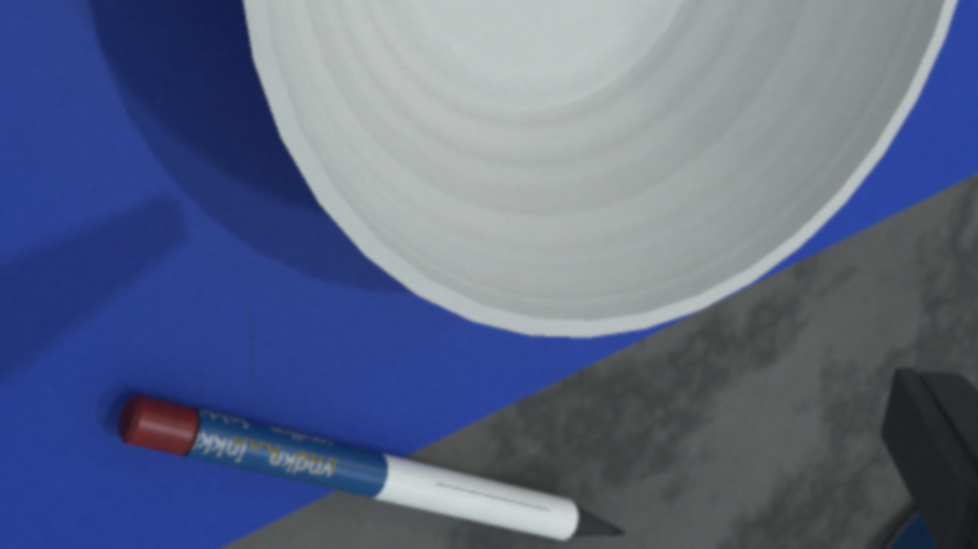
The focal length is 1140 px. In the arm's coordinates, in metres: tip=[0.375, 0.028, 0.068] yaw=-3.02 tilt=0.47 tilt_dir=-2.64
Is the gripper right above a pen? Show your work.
Pen: at (349, 469)
Going straight down, the gripper lands at: (137, 139)
Offset right in the picture ~ 0.032 m
Offset up in the picture ~ -0.069 m
Picture right, in the arm's axes = (cos(yaw), sin(yaw)) = (cos(-3.02), sin(-3.02)) = (-0.993, -0.121)
Picture up, in the arm's axes = (-sin(yaw), cos(yaw)) = (0.121, -0.993)
Move = offset right * picture right + offset up * picture up = 0.032 * (-0.993, -0.121) + (-0.069) * (0.121, -0.993) = (-0.040, 0.065) m
Goal = tip + move = (0.375, 0.028) + (-0.040, 0.065) = (0.335, 0.093) m
Distance to move = sqrt((-0.040)**2 + 0.065**2) = 0.076 m
Lined up (within 0.02 m)? 0.076 >= 0.02, so no
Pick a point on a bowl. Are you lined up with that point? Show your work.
Bowl: at (594, 71)
Going straight down, the gripper lands at: (137, 139)
Offset right in the picture ~ 0.088 m
Offset up in the picture ~ 0.002 m
Picture right, in the arm's axes = (cos(yaw), sin(yaw)) = (cos(-3.02), sin(-3.02)) = (-0.993, -0.121)
Picture up, in the arm's axes = (-sin(yaw), cos(yaw)) = (0.121, -0.993)
Move = offset right * picture right + offset up * picture up = 0.088 * (-0.993, -0.121) + 0.002 * (0.121, -0.993) = (-0.087, -0.013) m
Goal = tip + move = (0.375, 0.028) + (-0.087, -0.013) = (0.288, 0.015) m
Distance to move = sqrt((-0.087)**2 + (-0.013)**2) = 0.088 m
Lined up (within 0.02 m)? 0.088 >= 0.02, so no
